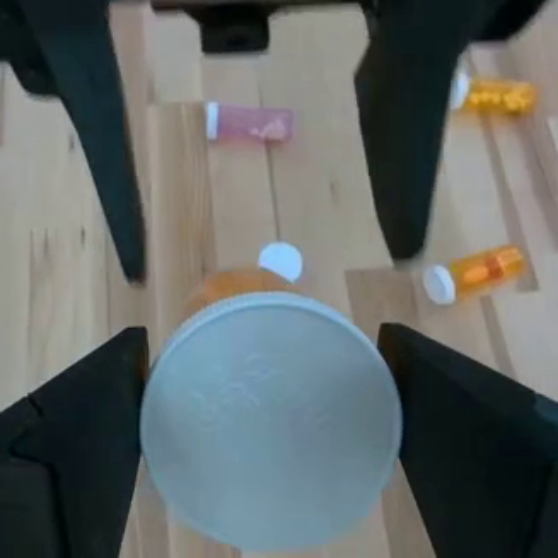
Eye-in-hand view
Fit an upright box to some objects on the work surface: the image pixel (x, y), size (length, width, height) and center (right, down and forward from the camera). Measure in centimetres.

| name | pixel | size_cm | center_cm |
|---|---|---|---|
| pink bottle | [224, 122] | [6.6, 2.2, 1.8] | [-2.2, -11.9, 41.6] |

